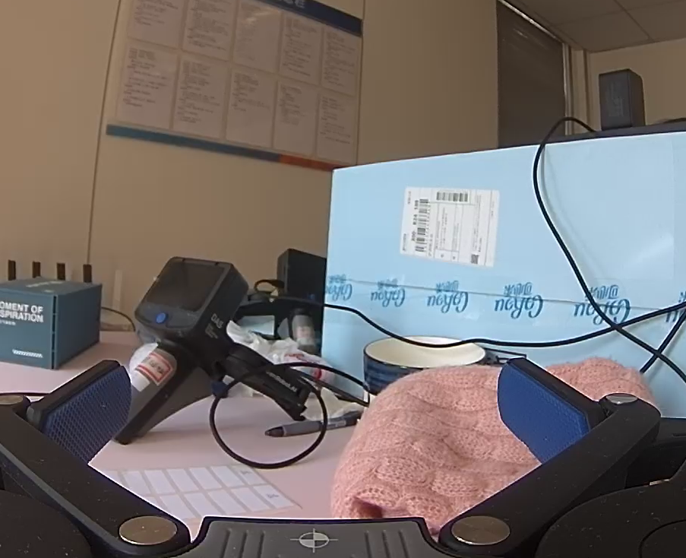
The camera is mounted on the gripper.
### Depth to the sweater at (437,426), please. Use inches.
It's 12.6 in away.

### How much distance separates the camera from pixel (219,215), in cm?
220.5 cm from the camera.

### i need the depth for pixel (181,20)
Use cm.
Depth: 199.9 cm.

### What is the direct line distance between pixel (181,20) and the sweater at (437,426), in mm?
Looks like 2119 mm.

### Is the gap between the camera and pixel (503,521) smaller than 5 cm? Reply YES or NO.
NO.

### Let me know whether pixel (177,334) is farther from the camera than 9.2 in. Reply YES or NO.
YES.

